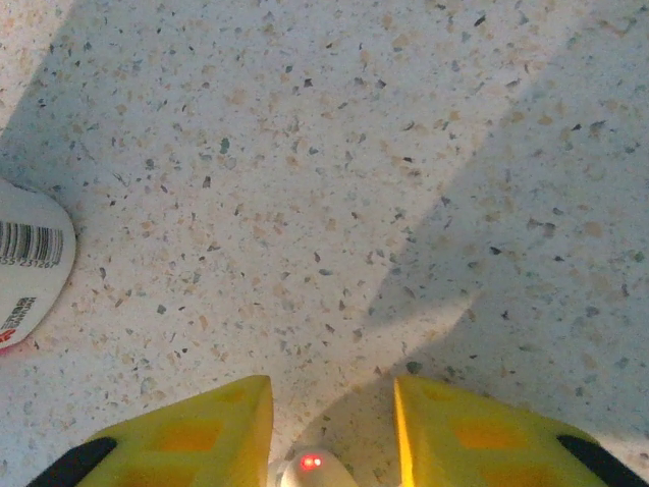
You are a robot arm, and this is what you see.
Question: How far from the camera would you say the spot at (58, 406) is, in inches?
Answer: Its depth is about 5.0 inches.

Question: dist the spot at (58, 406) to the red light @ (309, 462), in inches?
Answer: 3.5 inches or so.

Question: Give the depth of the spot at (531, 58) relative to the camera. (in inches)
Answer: The camera is 3.7 inches from the spot at (531, 58).

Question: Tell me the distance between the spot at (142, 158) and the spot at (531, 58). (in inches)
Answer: Straight line: 4.4 inches.

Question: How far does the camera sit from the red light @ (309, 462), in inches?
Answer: Approximately 3.8 inches.

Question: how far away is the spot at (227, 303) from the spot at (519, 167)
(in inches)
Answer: That's roughly 3.2 inches.

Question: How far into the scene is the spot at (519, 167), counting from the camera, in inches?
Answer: The spot at (519, 167) sits about 3.6 inches away.

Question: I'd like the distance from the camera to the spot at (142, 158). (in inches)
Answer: About 4.9 inches.

